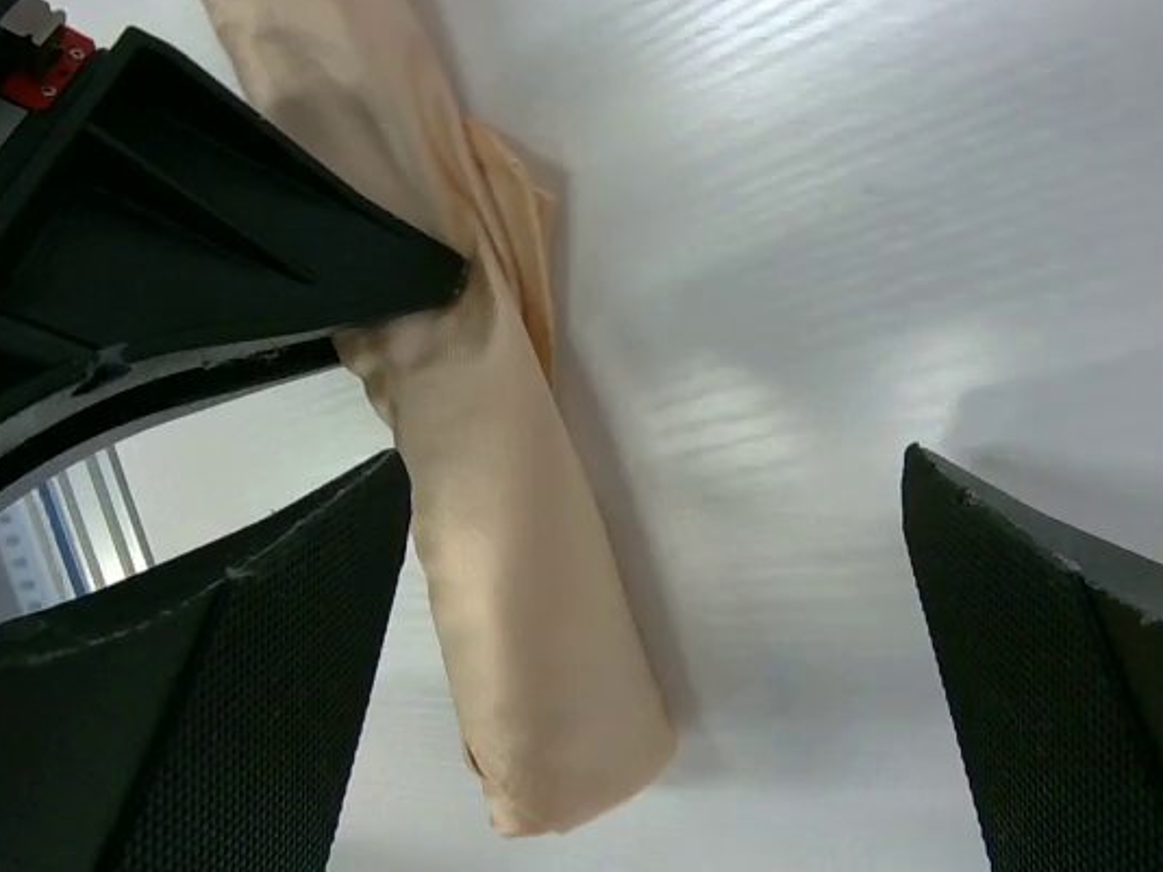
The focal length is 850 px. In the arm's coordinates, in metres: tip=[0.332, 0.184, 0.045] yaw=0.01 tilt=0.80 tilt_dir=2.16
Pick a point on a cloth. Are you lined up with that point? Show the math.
Cloth: at (559, 703)
Where the gripper would land if it went straight down: (744, 412)
Offset right in the image ~ -0.034 m
Offset up in the image ~ -0.068 m
Image right, in the arm's axes = (cos(yaw), sin(yaw)) = (cos(0.01), sin(0.01)) = (1.000, 0.010)
Image up, in the arm's axes = (-sin(yaw), cos(yaw)) = (-0.010, 1.000)
Move = offset right * image right + offset up * image up = -0.034 * (1.000, 0.010) + (-0.068) * (-0.010, 1.000) = (-0.033, -0.068) m
Goal = tip + move = (0.332, 0.184) + (-0.033, -0.068) = (0.299, 0.116) m
Distance to move = sqrt((-0.033)**2 + (-0.068)**2) = 0.076 m
Lined up (within 0.02 m)? 0.076 >= 0.02, so no
